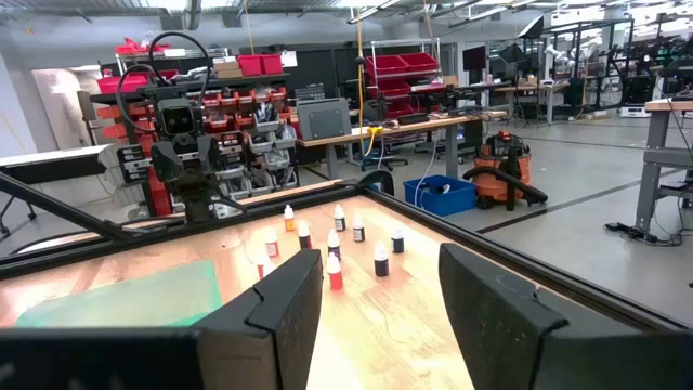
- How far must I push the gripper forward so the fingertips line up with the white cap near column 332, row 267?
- 29.5 centimeters.
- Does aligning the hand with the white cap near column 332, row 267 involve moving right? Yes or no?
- no
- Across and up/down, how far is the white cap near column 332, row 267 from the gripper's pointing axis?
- Left by 3.1 centimeters / down by 18.7 centimeters.
